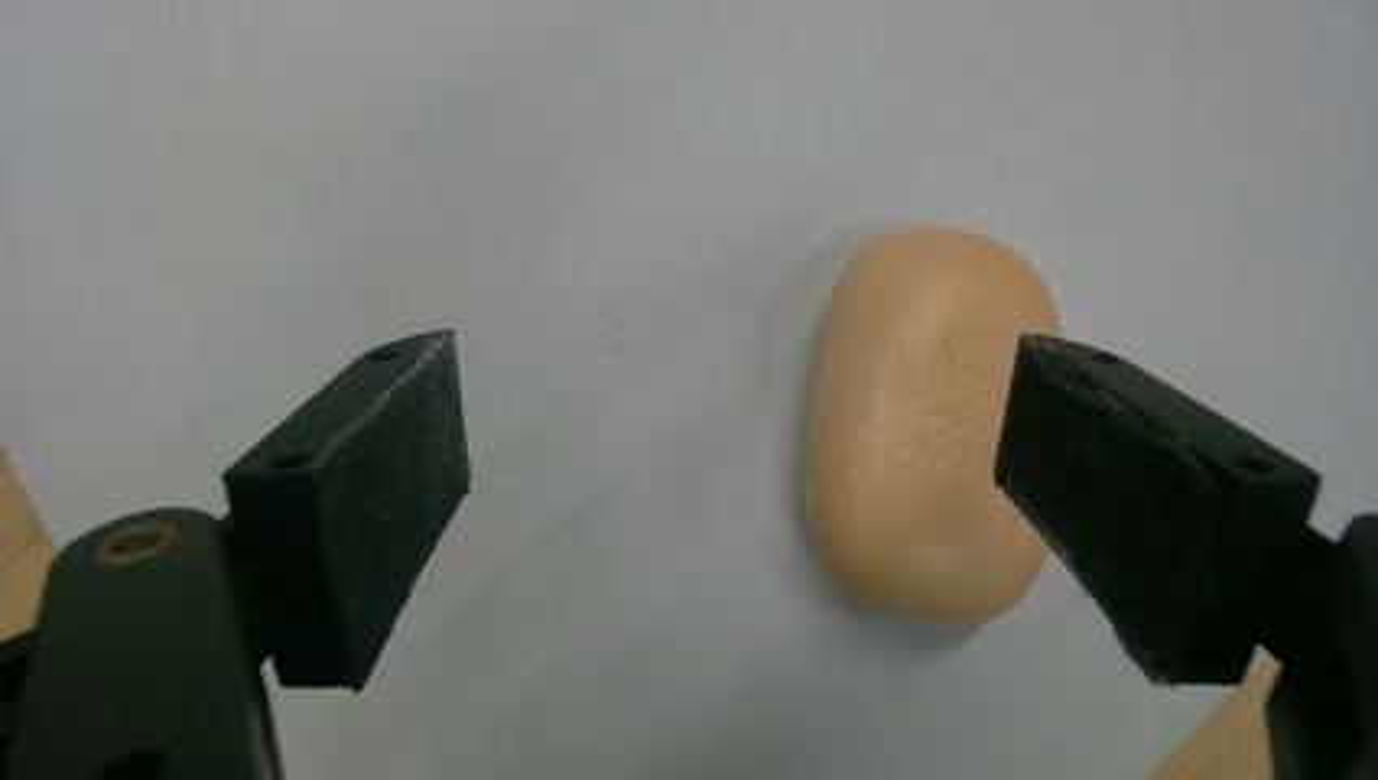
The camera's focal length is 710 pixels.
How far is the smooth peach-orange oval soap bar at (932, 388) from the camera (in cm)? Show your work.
Actual size ≈ 8.7 cm
Endpoints: (919, 616), (941, 233)
Apparent size = √((941 − 919)² + (616 − 233)²) = 384 px
Distance from the camera = focal length × actual size / apparent size = 710 × 8.7 / 384 = 16.1 cm
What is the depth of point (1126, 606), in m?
0.080
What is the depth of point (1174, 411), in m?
0.079
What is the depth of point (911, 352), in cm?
15.6
